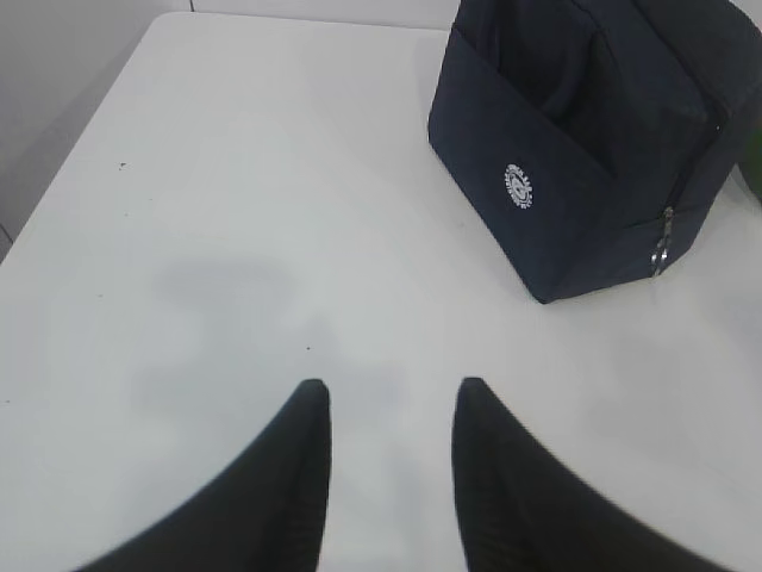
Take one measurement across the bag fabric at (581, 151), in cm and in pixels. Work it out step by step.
Real size ≈ 21.1 cm
Edges: (435, 151), (742, 151)
Size in pixels = 742 - 435 = 307 px
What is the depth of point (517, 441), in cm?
9.2
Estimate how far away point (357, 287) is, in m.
0.365
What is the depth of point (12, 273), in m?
0.352
